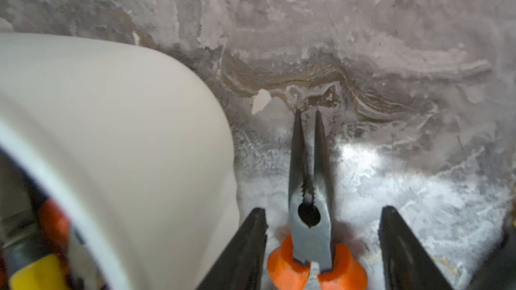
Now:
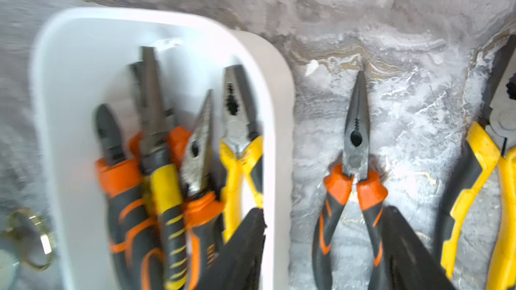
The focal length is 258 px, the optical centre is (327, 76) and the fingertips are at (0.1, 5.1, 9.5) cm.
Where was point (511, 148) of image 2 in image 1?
out of view
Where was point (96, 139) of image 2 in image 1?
out of view
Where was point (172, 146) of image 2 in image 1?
[48, 225]
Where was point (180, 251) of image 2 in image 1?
out of view
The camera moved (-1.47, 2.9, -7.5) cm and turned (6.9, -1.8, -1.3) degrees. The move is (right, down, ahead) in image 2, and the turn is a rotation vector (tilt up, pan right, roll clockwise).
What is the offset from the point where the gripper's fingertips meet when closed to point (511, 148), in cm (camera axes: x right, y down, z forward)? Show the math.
Same point in image 1: out of view, so can't triangulate
Estimated depth ≈ 14.9 cm
Right of the camera ≈ 10.7 cm
Down from the camera ≈ 3.9 cm
Offset = (right, down, depth) - fingertips = (10.7, 3.9, 14.9) - (0.1, 5.1, 9.5) = (10.6, -1.2, 5.4) cm
Would closing now pinch that exact spot? no
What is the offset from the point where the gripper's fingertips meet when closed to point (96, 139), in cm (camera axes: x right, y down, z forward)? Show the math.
Same point in image 1: out of view, so can't triangulate
Estimated depth ≈ 18.7 cm
Right of the camera ≈ -16.7 cm
Down from the camera ≈ 4.3 cm
Offset = (right, down, depth) - fingertips = (-16.7, 4.3, 18.7) - (0.1, 5.1, 9.5) = (-16.8, -0.8, 9.2) cm
Would closing now pinch that exact spot? no
